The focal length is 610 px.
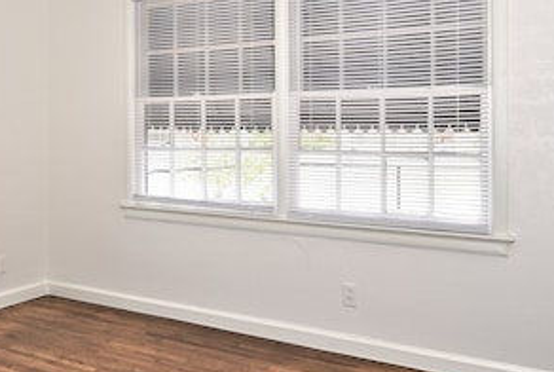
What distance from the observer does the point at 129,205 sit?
14.2ft

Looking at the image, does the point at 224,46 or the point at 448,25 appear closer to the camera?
the point at 448,25

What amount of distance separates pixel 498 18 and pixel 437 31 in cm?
30

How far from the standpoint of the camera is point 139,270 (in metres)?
4.36

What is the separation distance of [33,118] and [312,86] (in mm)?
2221

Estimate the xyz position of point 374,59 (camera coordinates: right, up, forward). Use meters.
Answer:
(0.54, 0.73, 3.55)

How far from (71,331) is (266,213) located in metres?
1.47

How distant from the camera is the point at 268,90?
387 cm

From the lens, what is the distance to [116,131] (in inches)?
172

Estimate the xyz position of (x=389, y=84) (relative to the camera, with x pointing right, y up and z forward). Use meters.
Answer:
(0.62, 0.58, 3.53)

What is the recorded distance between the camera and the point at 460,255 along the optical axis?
3.45m

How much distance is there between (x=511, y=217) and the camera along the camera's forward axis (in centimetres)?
333

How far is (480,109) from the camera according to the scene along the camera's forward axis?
337 cm

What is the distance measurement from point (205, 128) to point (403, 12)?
1.46 meters

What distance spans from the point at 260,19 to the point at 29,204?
2.27 metres

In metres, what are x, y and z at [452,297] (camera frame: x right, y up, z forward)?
(0.90, -0.57, 3.48)

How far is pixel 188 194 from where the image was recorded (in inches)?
166

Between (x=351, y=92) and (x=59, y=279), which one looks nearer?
(x=351, y=92)

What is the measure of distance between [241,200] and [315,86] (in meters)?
0.89

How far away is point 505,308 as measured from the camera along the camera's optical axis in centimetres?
337

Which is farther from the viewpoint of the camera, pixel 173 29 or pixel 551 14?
pixel 173 29
